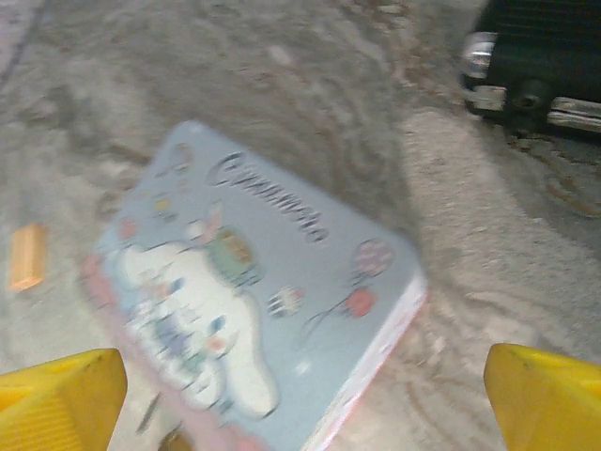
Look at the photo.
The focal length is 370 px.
Input: Distance between end-effector fingertips and the tin at pixel (243, 319) in inches? Roughly is fine. Reply in plain English.
Output: Distance from the fingertips to the tin at pixel (243, 319): 3 inches.
Input: In which lateral direction, left or right, does the tan wooden block at pixel (26, 255) sit relative to the gripper? Reply in plain English.
Output: Relative to the end effector, the tan wooden block at pixel (26, 255) falls on the left.
Input: How much farther forward along the gripper's pointing direction is the tan wooden block at pixel (26, 255) than the fingertips in inches? Roughly is fine. Reply in plain English.
Output: Along the gripper's pointing direction, the tan wooden block at pixel (26, 255) lies ahead of the fingertips by 9 inches.
